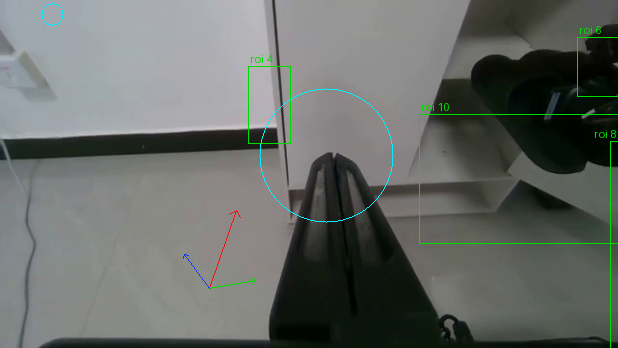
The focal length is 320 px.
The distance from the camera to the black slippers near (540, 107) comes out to 12.3 inches.
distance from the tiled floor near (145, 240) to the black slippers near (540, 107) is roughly 25.5 inches
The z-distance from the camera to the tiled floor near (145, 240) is 23.7 inches.
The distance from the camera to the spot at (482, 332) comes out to 20.2 inches.
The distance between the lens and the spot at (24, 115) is 25.2 inches.
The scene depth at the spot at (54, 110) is 25.0 inches.
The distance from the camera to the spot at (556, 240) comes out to 24.4 inches.
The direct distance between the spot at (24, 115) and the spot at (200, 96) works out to 14.5 inches.
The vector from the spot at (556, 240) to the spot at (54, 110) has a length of 41.3 inches.
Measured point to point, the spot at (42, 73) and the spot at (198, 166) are 12.9 inches apart.
